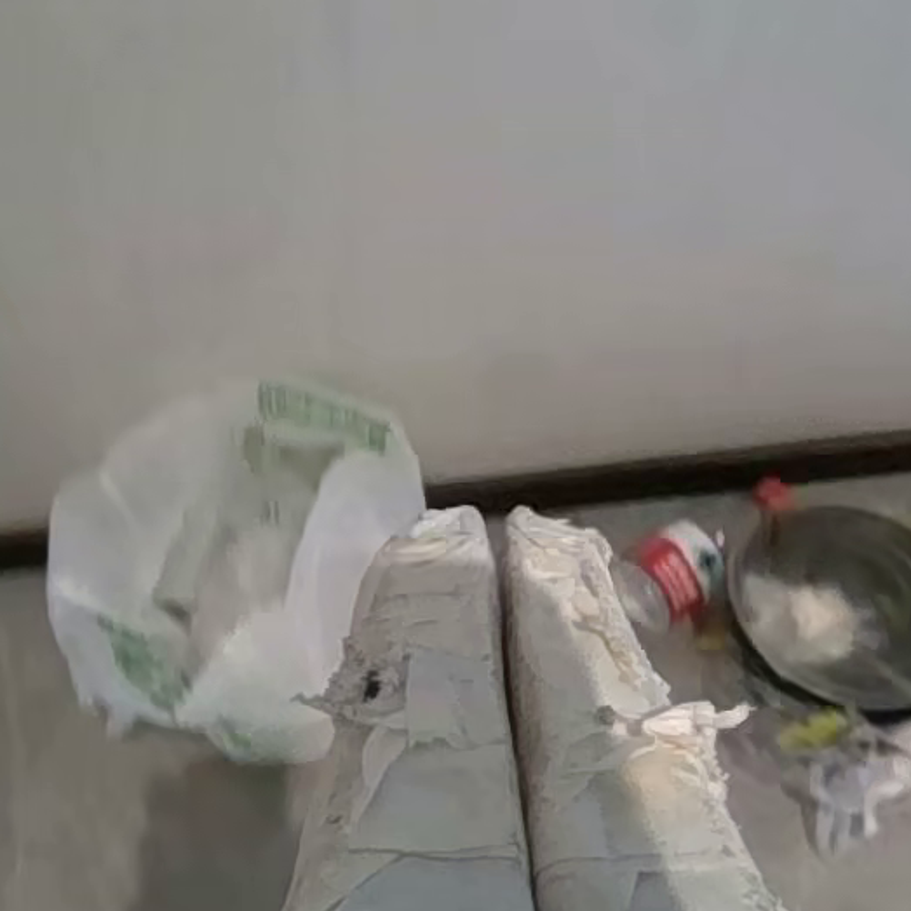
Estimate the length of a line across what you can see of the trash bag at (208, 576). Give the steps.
Real span ≈ 23.9 cm
Opposite edges: (147, 724), (292, 379)
Apparent span = √((292 - 147)² + (724 - 379)²) = 374 px
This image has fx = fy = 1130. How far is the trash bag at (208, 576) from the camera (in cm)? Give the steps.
Distance from the camera = focal length × real span / apparent span = 1130 × 23.9 / 374 = 72.2 cm
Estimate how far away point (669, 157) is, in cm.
64.0
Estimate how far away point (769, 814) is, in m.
0.79
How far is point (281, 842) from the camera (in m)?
0.79
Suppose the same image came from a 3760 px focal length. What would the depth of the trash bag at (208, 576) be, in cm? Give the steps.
Distance from the camera = focal length × real span / apparent span = 3760 × 23.9 / 374 = 240.3 cm
